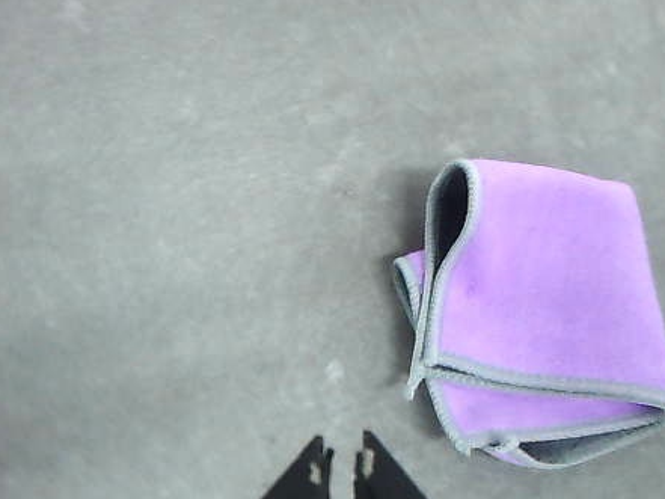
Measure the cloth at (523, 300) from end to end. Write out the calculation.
Actual size ~ 14.8 cm
Edge pixels: (490, 160), (562, 466)
Apparent size = sqrt((562 - 490)**2 + (466 - 160)**2) = 314 px
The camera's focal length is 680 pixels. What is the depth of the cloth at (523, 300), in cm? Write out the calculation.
Distance from the camera = focal length * actual size / apparent size = 680 * 14.8 / 314 = 32.1 cm
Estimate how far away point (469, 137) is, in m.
0.388
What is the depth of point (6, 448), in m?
0.291
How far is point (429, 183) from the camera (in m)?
0.373
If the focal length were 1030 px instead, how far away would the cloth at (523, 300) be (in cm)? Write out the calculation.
Distance from the camera = focal length * actual size / apparent size = 1030 * 14.8 / 314 = 48.5 cm
